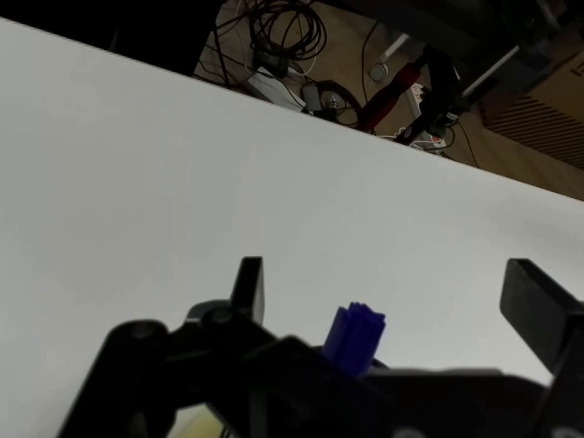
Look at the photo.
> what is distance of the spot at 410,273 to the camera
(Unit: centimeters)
About 32.6 cm
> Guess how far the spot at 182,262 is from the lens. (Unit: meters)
About 0.249 m
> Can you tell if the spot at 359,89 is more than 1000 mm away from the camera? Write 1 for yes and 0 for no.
1
